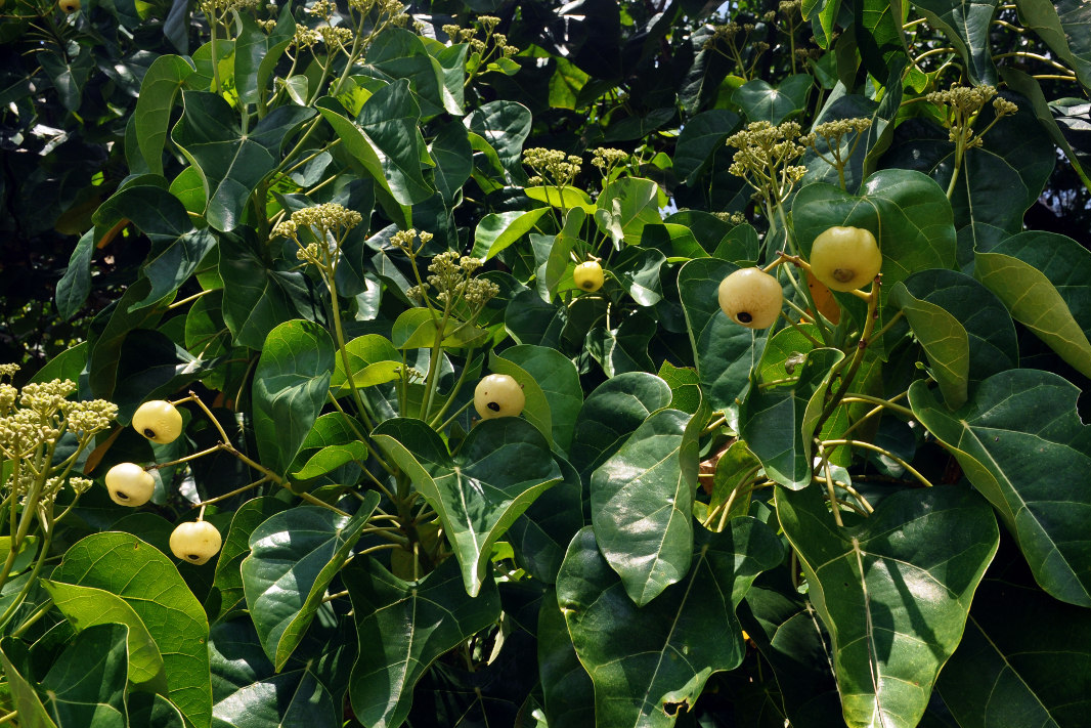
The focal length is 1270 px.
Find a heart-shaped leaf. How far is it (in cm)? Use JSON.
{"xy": [658, 637], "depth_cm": 69.8}
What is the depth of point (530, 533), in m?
0.778
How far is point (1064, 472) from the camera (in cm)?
65.8
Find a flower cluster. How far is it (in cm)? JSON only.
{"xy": [769, 159], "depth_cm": 78.3}
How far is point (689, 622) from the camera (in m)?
0.702
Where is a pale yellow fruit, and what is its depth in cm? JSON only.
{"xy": [845, 258], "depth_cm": 65.9}
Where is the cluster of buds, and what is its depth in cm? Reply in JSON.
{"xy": [319, 233], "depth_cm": 85.9}
